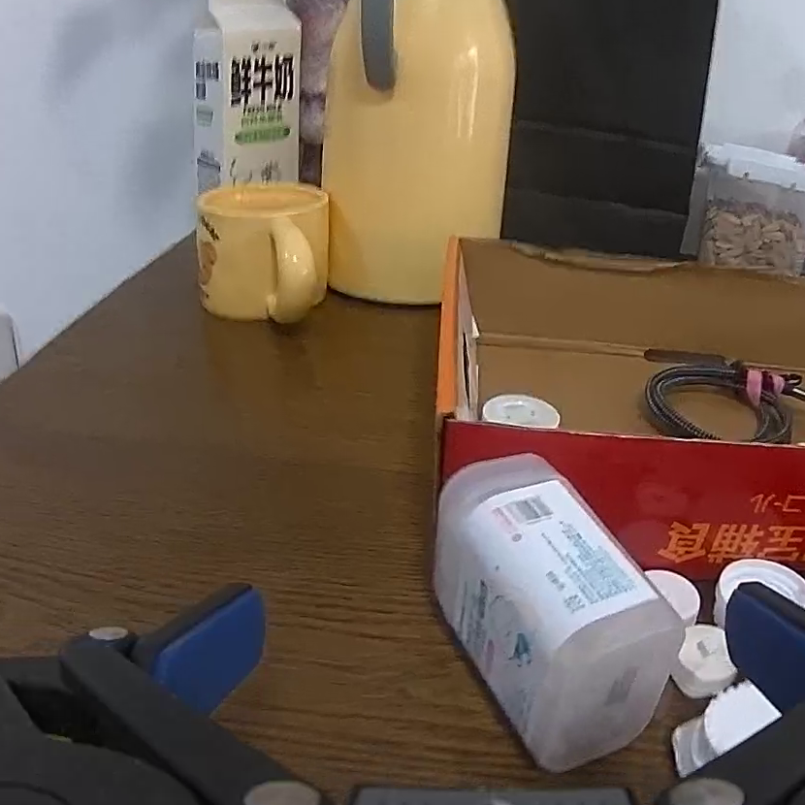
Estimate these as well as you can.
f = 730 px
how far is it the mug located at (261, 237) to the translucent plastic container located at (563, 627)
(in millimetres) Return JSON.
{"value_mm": 359}
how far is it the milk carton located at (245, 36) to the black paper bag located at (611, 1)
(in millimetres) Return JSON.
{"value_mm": 306}
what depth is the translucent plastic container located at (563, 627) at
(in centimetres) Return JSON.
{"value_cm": 18.1}
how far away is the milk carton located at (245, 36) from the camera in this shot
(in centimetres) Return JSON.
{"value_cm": 50.0}
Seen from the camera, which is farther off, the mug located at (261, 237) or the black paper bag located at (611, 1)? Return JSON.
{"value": "black paper bag"}
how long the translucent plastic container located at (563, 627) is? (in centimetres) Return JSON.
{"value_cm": 10.1}
